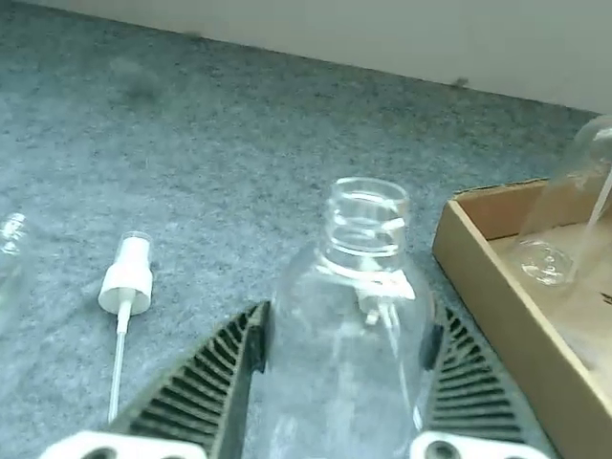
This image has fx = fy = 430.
- Which is the closer of the two, the spot at pixel (67, 164) or the spot at pixel (576, 122)?
Options: the spot at pixel (67, 164) | the spot at pixel (576, 122)
- the spot at pixel (67, 164)
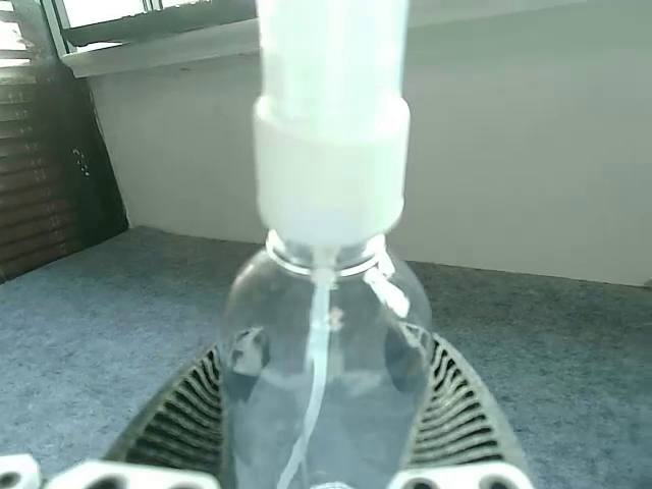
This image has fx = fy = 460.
- Which is the closer of the two, the spot at pixel (188, 99) or the spot at pixel (441, 33)?
Options: the spot at pixel (188, 99) | the spot at pixel (441, 33)
- the spot at pixel (441, 33)
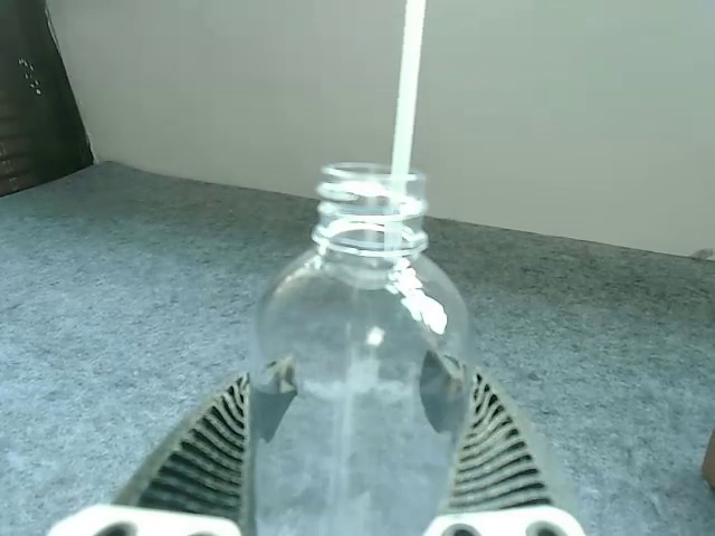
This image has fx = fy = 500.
- Which is the closer of the two, the spot at pixel (540, 482) or the spot at pixel (64, 264)?
Options: the spot at pixel (540, 482) | the spot at pixel (64, 264)
- the spot at pixel (540, 482)
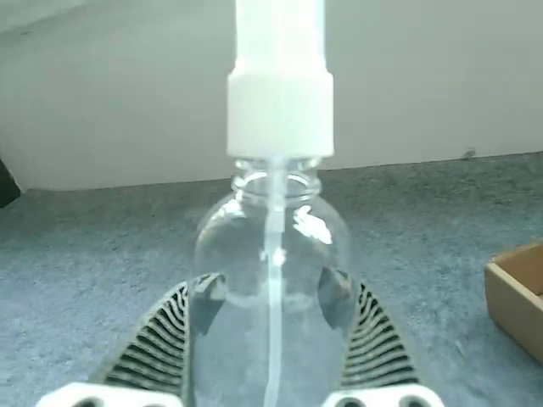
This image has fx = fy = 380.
- Which is the closer of the two, the spot at pixel (356, 53) or the thin pale dip tube at pixel (273, 280)?
Options: the spot at pixel (356, 53) | the thin pale dip tube at pixel (273, 280)
- the thin pale dip tube at pixel (273, 280)
